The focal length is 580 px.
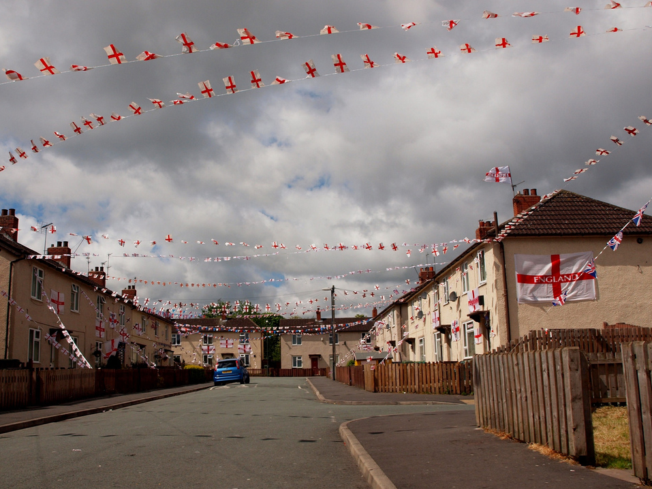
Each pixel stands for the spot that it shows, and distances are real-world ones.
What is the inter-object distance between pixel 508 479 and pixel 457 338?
21.0 metres

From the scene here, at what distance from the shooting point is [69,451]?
849 centimetres

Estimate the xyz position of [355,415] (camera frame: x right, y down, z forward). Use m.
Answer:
(0.73, 4.24, 14.32)

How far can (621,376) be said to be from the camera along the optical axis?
12107mm

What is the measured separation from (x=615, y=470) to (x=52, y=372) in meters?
18.3

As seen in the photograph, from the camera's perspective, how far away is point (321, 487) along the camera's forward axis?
608 cm

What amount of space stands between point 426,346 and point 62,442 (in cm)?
2643

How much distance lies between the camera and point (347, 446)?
28.3ft

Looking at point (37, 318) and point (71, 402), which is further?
point (37, 318)

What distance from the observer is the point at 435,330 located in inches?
1203

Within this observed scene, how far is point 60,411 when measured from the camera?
1574 cm

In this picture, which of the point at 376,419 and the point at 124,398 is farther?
the point at 124,398

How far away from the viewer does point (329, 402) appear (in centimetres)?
1951

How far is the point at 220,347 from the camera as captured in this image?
70.5m

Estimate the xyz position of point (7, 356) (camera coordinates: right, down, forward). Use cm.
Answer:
(-1239, 436, 2250)

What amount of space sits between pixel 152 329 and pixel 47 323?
2182cm

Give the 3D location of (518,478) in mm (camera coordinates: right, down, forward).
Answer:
(1888, 2300, 5655)

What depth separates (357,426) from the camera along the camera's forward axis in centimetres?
1079

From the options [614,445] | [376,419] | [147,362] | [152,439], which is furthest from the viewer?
[147,362]

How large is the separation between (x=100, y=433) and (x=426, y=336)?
25.0 meters

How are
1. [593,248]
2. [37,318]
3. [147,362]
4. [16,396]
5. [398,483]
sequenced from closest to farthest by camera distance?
1. [398,483]
2. [16,396]
3. [593,248]
4. [37,318]
5. [147,362]

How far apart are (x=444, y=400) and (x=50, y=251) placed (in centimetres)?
2488

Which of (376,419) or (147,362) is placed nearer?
(376,419)
